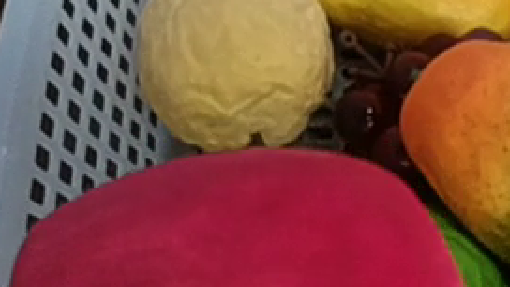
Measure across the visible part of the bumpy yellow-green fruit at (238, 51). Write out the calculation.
Real size ≈ 6.8 cm
Opposite edges: (139, 60), (330, 43)
Size in the image = √((330 - 139)² + (60 - 43)²) = 192 px
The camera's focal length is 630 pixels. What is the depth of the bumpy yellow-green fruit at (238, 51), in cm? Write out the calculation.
Depth = focal length · real size / size in the image = 630 · 6.8 / 192 = 22.3 cm
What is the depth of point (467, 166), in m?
0.17
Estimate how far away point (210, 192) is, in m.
0.08
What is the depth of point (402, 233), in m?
0.08
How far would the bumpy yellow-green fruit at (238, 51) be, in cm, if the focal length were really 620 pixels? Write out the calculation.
Depth = focal length · real size / size in the image = 620 · 6.8 / 192 = 22.0 cm
